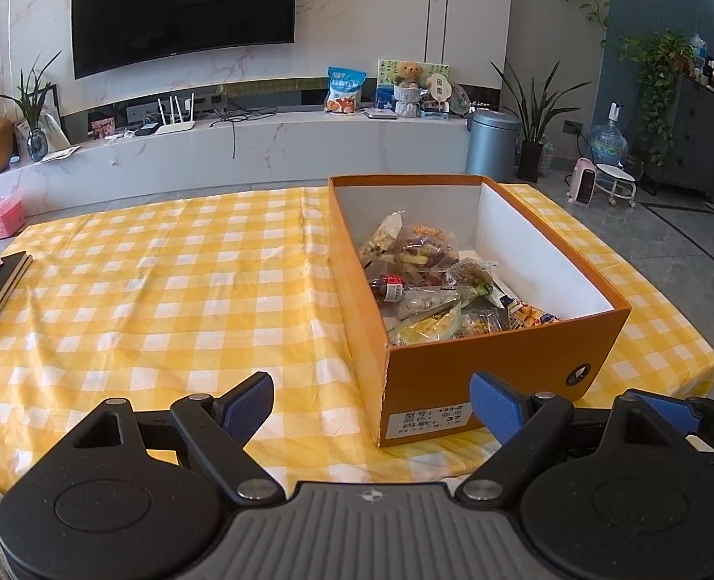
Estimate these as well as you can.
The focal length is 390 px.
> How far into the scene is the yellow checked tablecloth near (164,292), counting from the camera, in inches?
About 18.4 inches.
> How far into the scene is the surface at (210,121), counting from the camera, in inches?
About 70.3 inches.
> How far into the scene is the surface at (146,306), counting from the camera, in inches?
About 17.6 inches.
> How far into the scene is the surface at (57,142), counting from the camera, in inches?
About 64.4 inches.
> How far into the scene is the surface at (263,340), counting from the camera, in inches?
About 16.1 inches.
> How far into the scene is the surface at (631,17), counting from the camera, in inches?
About 63.1 inches.
